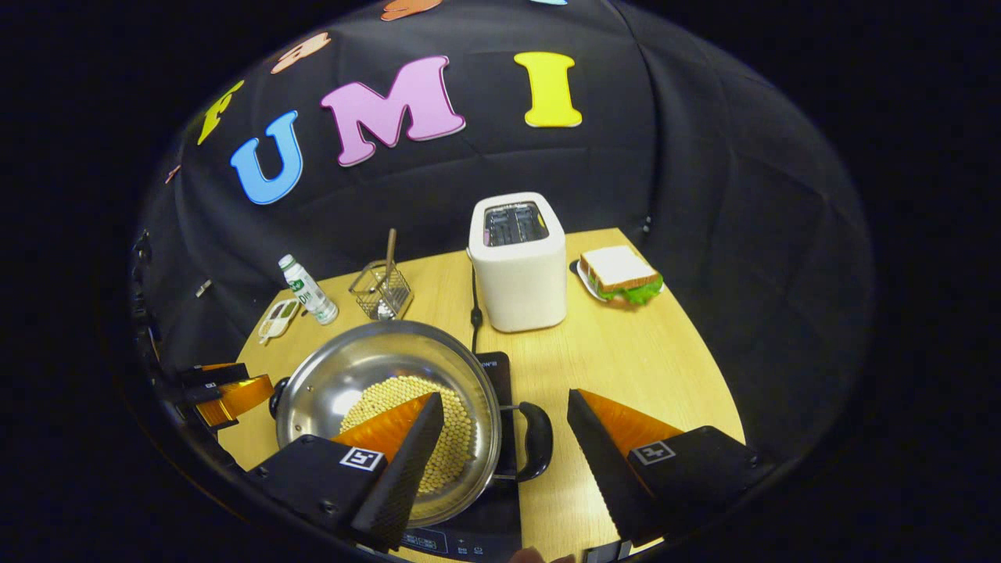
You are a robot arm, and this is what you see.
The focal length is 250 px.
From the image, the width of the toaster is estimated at 113 mm.
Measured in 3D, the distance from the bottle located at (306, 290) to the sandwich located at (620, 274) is 635 mm.
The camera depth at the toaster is 295 mm.
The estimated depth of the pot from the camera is 269 mm.
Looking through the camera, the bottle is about 443 mm away.
